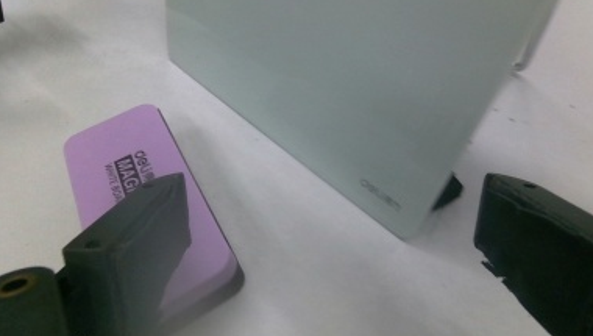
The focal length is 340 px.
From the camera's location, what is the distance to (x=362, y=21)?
0.430ft

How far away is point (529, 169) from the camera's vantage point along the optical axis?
6.71 inches

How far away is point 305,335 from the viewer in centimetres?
13.5

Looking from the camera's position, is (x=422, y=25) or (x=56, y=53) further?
(x=56, y=53)

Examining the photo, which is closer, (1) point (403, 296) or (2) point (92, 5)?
(1) point (403, 296)

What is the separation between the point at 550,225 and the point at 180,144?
183mm

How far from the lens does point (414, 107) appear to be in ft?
0.420

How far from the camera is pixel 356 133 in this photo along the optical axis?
152 mm

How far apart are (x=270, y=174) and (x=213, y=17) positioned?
0.100 metres

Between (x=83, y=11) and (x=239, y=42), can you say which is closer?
(x=239, y=42)

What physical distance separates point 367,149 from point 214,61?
0.119 meters

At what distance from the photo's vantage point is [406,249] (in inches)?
5.98

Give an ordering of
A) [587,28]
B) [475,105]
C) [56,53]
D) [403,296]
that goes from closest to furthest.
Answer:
[475,105] → [403,296] → [587,28] → [56,53]

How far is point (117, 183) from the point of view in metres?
0.154

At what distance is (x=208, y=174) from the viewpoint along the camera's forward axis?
0.616ft

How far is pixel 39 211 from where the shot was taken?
0.602ft

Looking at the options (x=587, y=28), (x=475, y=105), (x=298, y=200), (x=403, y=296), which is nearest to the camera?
(x=475, y=105)

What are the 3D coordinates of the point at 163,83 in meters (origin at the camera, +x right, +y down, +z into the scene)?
(-0.094, -0.060, 0.240)

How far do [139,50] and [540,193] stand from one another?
28.0 cm

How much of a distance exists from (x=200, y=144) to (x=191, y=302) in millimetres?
100

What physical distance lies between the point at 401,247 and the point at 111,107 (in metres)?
0.205

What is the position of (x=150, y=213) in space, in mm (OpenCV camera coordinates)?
(-33, 10, 76)

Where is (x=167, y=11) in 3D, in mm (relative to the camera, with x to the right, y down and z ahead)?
(-89, -108, 233)
